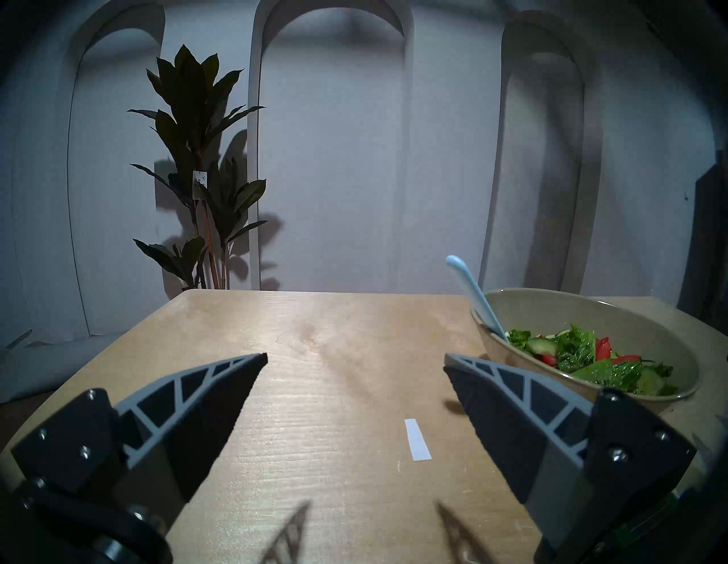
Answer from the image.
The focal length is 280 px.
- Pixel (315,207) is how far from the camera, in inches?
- I'd estimate 61.6 inches.
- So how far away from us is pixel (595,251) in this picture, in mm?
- I'd estimate 1613 millimeters.
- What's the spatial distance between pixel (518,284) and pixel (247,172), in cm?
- I get 181.8 centimeters.
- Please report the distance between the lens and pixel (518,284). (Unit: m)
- Roughly 1.831 meters from the viewpoint.
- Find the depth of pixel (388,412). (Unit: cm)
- Depth: 24.9 centimeters.
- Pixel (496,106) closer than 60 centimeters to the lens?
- no
